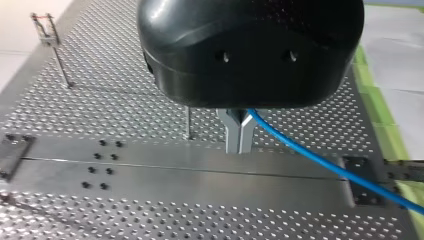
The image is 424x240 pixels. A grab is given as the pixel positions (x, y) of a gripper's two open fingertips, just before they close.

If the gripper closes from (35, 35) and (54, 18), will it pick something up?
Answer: Yes

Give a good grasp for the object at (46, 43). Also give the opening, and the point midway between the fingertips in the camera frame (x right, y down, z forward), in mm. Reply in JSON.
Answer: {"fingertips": [[29, 30], [60, 23]], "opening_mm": 54, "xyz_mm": [-314, -186, 567]}

